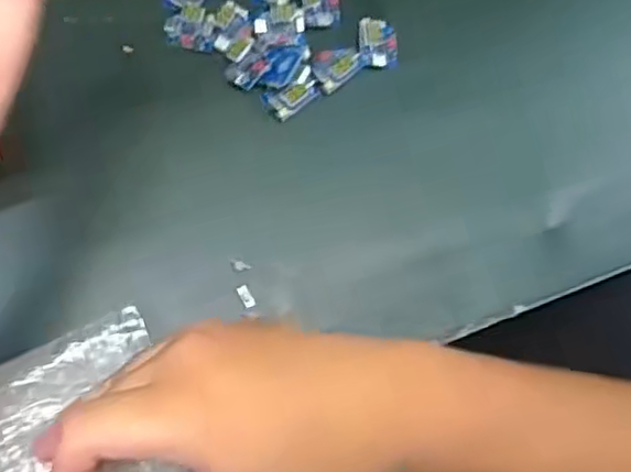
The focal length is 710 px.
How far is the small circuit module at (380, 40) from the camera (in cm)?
41.4
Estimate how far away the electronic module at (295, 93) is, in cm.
40.2
